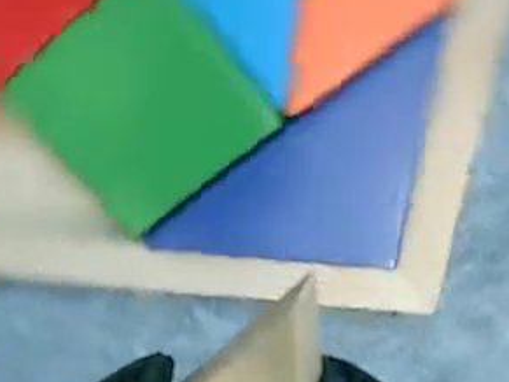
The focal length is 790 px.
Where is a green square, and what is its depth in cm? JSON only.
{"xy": [135, 95], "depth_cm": 13.4}
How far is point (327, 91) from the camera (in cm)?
13.4
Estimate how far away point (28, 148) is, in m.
0.143
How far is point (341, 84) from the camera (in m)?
0.134
